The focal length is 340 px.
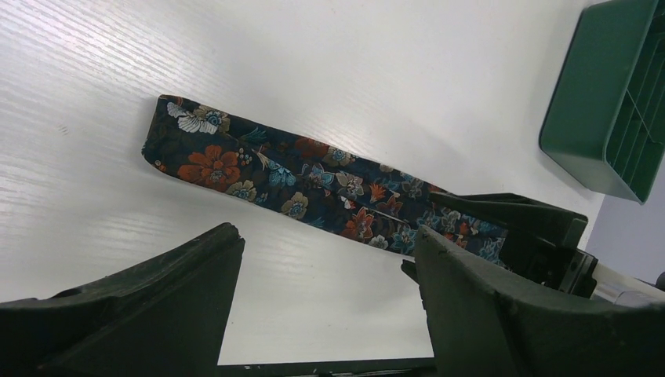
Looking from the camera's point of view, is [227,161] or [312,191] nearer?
[227,161]

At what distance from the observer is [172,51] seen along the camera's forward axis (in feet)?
0.63

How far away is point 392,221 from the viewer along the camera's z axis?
32.6 cm

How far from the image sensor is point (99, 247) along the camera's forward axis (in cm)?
19.2

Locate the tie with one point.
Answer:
(298,185)

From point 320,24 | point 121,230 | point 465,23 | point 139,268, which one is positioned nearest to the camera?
point 139,268

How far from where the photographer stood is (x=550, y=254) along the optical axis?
25.6 centimetres

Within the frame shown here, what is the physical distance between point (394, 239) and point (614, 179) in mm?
403

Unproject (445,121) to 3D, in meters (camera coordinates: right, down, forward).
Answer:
(0.112, -0.074, 0.353)

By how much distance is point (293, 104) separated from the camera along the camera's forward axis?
24.6 cm

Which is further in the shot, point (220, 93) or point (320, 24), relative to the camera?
point (320, 24)

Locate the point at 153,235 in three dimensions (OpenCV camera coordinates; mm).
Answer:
(-113, 26, 208)

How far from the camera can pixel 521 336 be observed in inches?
2.38

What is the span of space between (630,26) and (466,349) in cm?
54.1

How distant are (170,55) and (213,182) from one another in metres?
0.08

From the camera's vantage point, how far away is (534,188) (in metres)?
0.51

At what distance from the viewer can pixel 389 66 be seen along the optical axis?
292 millimetres

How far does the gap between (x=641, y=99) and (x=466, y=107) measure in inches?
15.82
